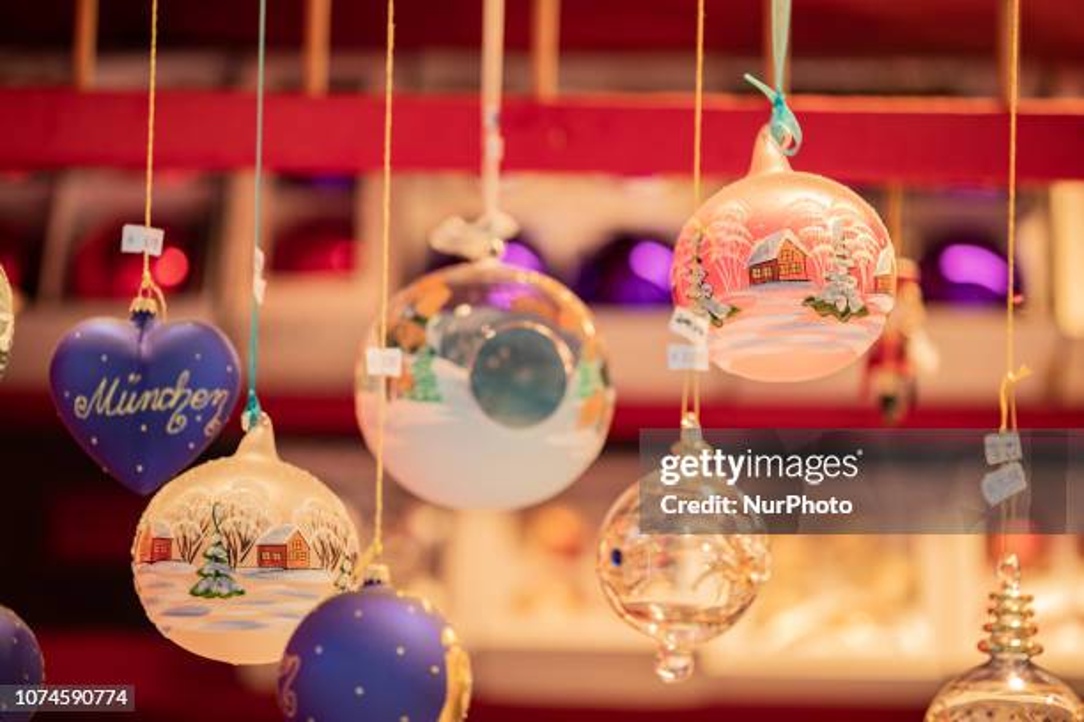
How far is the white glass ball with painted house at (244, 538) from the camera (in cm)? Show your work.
Edge pixels: (158, 632), (327, 486)
Real size ≈ 8.0 cm
Size in the image = √((327 − 158)² + (632 − 486)²) = 223 px
Focal length ≈ 3040 px
Depth = focal length × real size / size in the image = 3040 × 8.0 / 223 = 109.1 cm
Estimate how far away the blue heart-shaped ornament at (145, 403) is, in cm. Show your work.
Edge pixels: (49, 382), (241, 382)
Real size ≈ 7.2 cm
Size in the image = 241 − 49 = 192 px
Depth = focal length × real size / size in the image = 3040 × 7.2 / 192 = 114.0 cm
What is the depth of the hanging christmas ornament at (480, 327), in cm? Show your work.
Edge pixels: (483, 25), (604, 445)
Real size ≈ 15.7 cm
Size in the image = √((604 − 483)² + (445 − 25)²) = 437 px
Depth = focal length × real size / size in the image = 3040 × 15.7 / 437 = 109.2 cm
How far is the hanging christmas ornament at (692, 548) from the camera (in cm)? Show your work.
Edge pixels: (691, 414), (666, 681)
Real size ≈ 9.8 cm
Size in the image = √((691 − 666)² + (681 − 414)²) = 268 px
Depth = focal length × real size / size in the image = 3040 × 9.8 / 268 = 111.2 cm
